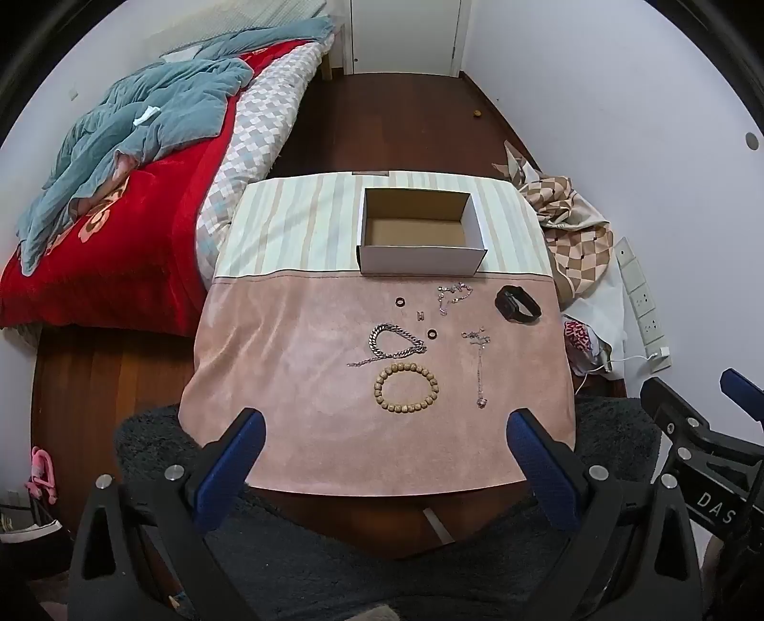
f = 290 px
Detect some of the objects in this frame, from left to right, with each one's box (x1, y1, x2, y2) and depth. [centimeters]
- silver necklace: [347, 323, 427, 367], 40.1 cm
- open cardboard box: [357, 187, 487, 276], 47.7 cm
- silver necklace: [462, 327, 490, 409], 41.1 cm
- brown checkered cloth: [493, 142, 614, 302], 76.8 cm
- black wristband: [495, 285, 542, 324], 40.2 cm

